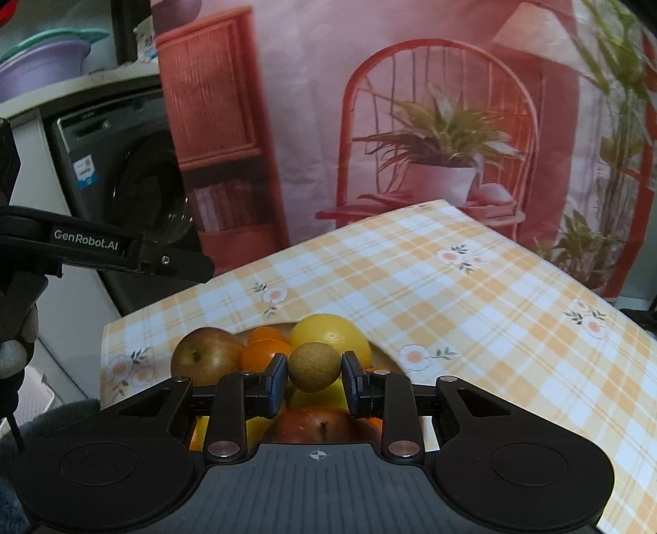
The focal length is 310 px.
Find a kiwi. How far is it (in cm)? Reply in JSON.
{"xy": [313, 364], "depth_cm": 13.5}
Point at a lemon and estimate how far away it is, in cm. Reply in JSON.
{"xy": [329, 329], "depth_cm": 21.5}
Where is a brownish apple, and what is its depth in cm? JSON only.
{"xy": [208, 353], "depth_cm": 19.9}
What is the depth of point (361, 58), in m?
0.411
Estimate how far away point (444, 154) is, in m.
0.500
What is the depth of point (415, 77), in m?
0.419
